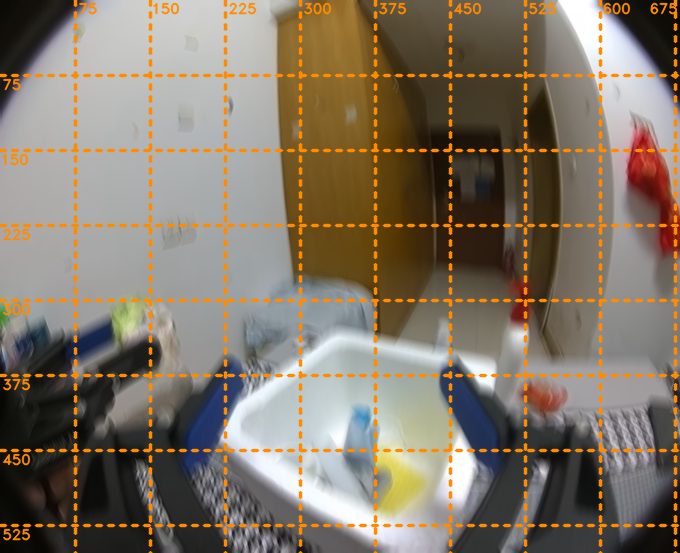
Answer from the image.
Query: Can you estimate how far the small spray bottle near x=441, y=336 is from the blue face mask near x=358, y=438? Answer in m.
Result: 0.198 metres
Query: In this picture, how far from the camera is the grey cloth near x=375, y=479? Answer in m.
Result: 0.206 metres
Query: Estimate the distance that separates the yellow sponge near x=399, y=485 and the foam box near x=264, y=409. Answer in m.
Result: 0.165 metres
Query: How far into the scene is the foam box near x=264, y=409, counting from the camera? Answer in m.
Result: 0.187 metres
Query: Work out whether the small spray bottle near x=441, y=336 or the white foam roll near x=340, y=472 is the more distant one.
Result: the small spray bottle
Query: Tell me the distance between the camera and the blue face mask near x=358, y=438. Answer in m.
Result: 0.216 metres
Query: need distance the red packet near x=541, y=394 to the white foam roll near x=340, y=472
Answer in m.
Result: 0.334 metres
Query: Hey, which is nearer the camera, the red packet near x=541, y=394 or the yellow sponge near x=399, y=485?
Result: the yellow sponge
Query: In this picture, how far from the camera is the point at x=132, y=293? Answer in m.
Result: 0.779 metres
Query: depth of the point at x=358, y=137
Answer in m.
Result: 1.226 metres
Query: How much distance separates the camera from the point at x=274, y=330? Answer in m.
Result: 1.232 metres
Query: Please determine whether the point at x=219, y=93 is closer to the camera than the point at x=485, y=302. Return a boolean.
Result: true
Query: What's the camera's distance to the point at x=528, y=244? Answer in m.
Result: 2.323 metres
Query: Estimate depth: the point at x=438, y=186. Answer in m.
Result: 3.357 metres
